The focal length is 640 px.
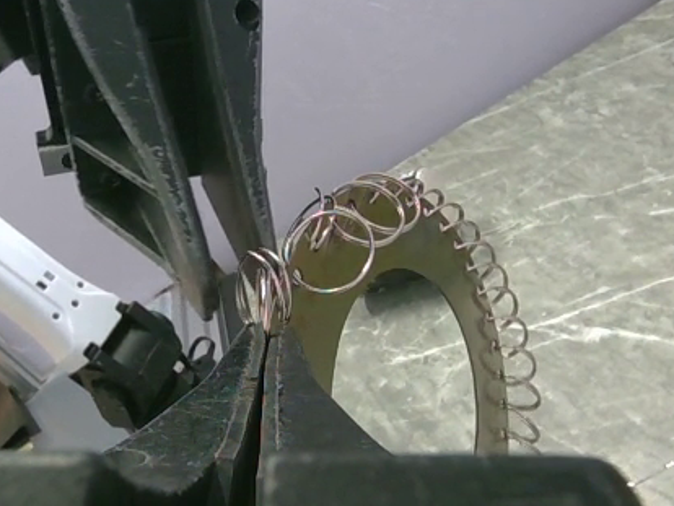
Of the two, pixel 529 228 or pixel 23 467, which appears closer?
pixel 23 467

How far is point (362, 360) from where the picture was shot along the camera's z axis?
57.9 cm

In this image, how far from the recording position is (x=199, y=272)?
0.164 metres

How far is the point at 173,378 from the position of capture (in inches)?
22.26

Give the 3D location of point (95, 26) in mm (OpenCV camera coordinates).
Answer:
(-63, -59, 161)

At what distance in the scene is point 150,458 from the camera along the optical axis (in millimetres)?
73

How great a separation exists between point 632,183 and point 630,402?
233 millimetres

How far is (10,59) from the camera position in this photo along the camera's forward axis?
0.893 ft

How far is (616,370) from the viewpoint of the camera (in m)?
0.450

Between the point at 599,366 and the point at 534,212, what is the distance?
0.198 m

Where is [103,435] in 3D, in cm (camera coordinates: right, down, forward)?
(-25.7, 20.0, 68.2)

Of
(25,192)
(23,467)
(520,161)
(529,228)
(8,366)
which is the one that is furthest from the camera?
(8,366)

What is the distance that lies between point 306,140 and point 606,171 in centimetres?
35.5

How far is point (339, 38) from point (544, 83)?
25.3cm

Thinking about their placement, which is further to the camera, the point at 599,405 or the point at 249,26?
the point at 599,405

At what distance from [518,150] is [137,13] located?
59.5 cm

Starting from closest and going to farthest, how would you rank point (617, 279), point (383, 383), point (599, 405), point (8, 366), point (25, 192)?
point (599, 405) → point (617, 279) → point (383, 383) → point (25, 192) → point (8, 366)

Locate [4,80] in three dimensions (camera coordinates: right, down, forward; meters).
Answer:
(-0.371, -0.192, 0.685)

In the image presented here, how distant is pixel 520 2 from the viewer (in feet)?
2.618

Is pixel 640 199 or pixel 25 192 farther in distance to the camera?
pixel 25 192

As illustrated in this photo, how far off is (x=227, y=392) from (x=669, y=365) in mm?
413

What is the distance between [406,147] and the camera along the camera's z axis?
84.8 centimetres

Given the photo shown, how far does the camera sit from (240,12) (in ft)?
0.586
